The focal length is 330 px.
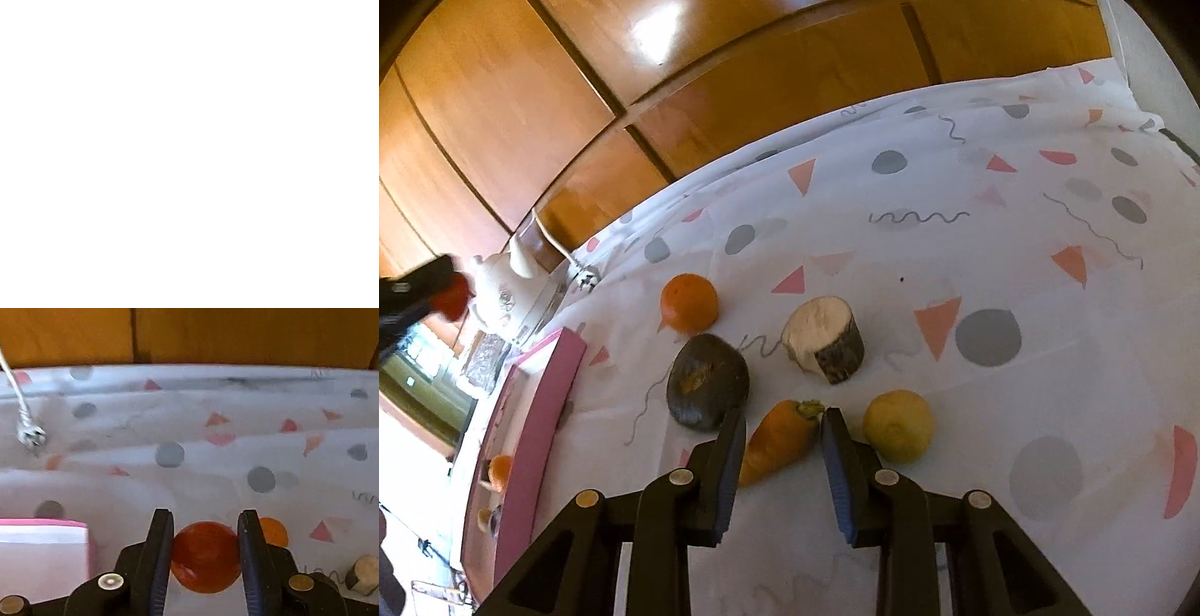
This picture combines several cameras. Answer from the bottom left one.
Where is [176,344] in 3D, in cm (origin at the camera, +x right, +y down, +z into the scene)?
(-1.9, -15.9, 42.5)

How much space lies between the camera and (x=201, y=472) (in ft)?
1.113

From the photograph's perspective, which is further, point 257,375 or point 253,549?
point 257,375

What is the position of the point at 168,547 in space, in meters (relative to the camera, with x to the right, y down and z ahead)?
(-0.007, 0.028, 0.105)

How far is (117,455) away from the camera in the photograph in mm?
333

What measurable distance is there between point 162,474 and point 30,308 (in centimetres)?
27.5

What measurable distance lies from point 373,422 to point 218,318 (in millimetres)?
257

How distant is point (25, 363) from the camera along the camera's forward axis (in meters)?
0.410

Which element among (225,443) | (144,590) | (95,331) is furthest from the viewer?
(95,331)

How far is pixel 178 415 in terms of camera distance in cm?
38.8

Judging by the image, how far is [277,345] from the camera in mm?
439

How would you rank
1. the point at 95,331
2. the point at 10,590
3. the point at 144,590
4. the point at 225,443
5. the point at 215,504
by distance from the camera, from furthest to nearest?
the point at 95,331 → the point at 225,443 → the point at 215,504 → the point at 10,590 → the point at 144,590

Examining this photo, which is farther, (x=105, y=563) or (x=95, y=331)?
(x=95, y=331)

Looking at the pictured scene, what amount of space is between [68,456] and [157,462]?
9.4 cm

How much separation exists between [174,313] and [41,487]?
10.47 inches

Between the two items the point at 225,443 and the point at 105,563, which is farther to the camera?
the point at 225,443

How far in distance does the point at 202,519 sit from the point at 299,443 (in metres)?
0.141

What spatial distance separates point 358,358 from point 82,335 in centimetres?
42.2

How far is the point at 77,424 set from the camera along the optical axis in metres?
0.374

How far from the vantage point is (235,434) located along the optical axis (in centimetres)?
35.4

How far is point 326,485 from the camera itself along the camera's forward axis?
0.341 m

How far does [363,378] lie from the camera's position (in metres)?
0.462

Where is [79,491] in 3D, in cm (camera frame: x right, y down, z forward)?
(-10.6, 3.0, 30.6)
